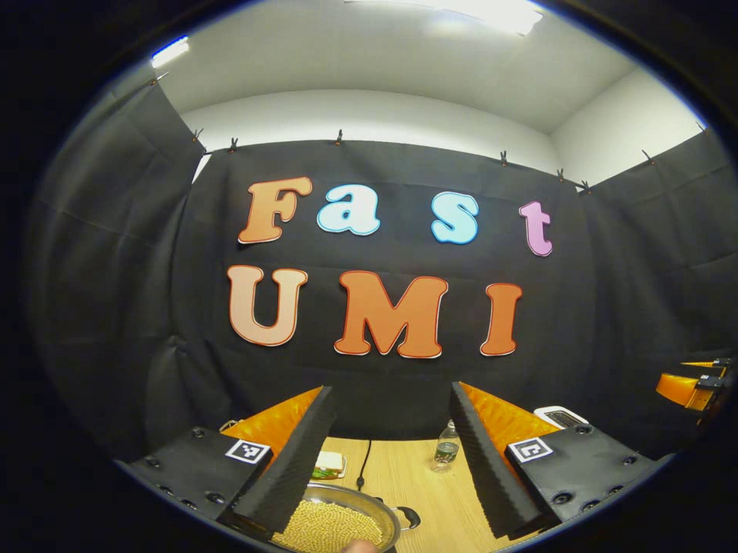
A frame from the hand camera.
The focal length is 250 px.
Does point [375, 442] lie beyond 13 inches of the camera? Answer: Yes.
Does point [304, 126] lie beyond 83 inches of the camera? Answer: No.
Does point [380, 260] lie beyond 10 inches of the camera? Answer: Yes.
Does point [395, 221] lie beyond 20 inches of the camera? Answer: Yes.
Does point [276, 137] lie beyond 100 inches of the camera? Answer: No.
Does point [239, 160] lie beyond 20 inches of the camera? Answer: Yes.
